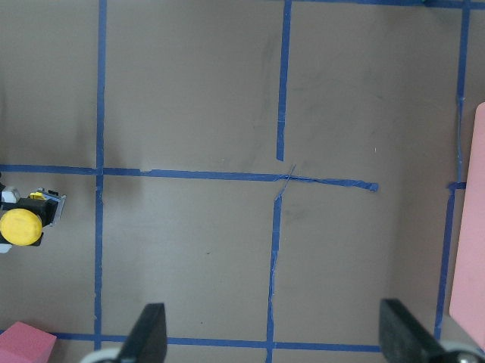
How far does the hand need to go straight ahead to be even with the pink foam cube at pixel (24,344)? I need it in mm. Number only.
276
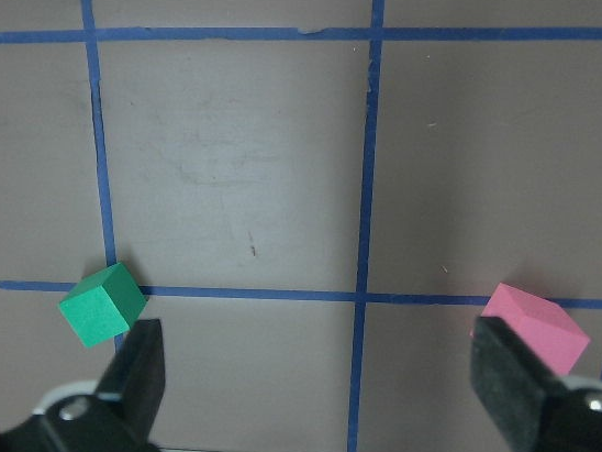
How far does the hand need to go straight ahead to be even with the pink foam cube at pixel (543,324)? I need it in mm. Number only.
245
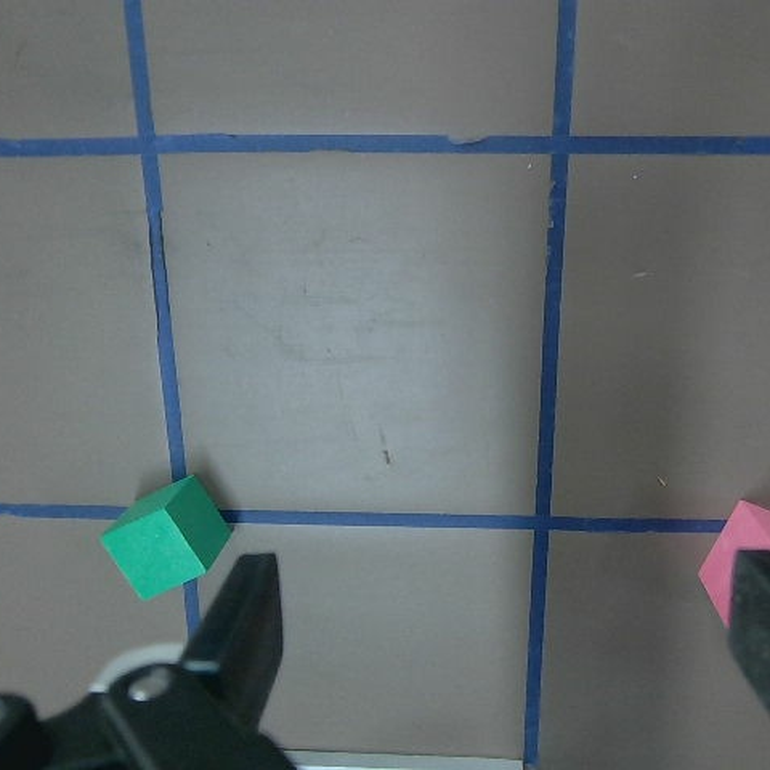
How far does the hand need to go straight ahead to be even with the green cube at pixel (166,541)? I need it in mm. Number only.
268
